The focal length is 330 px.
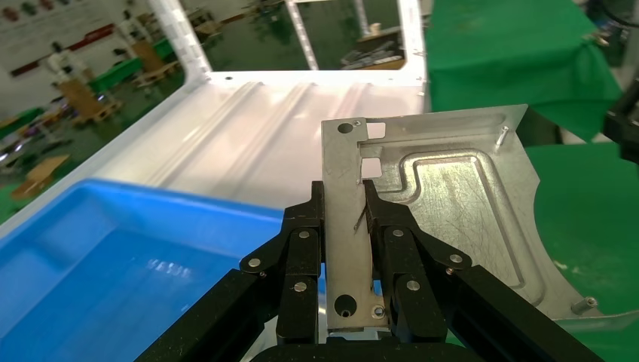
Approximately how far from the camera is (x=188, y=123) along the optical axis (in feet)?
2.25

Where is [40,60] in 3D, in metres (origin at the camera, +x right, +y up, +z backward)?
(-3.169, 1.408, -3.679)

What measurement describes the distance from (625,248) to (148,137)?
89.0 centimetres

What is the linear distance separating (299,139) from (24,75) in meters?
4.58

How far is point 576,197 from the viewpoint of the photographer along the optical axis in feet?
2.03

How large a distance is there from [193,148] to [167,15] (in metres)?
0.33

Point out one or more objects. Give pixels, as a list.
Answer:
- embossed plate [452,204]

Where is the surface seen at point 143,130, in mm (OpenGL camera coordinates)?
(-387, 120, -714)

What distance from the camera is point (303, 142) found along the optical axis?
554mm

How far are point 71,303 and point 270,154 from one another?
0.33 metres

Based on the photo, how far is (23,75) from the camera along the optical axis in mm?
3595

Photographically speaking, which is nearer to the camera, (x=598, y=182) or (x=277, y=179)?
(x=277, y=179)

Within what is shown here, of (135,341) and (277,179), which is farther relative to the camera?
(277,179)

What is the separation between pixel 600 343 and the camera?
17.23 inches

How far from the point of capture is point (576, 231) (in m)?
0.57

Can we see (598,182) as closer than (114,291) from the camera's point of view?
No

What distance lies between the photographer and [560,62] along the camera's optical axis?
1166 millimetres

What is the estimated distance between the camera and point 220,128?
64.9 cm
